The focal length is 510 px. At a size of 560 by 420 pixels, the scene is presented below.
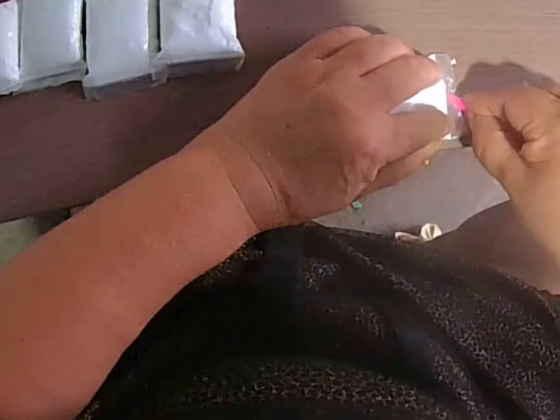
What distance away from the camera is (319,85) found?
24.7cm

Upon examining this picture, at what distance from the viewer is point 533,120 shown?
235mm

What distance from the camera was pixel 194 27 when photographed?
0.278 metres

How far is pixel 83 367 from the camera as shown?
236mm

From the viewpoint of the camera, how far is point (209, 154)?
0.846 ft

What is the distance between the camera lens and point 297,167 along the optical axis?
0.255 meters

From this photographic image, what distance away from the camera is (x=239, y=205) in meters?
0.261
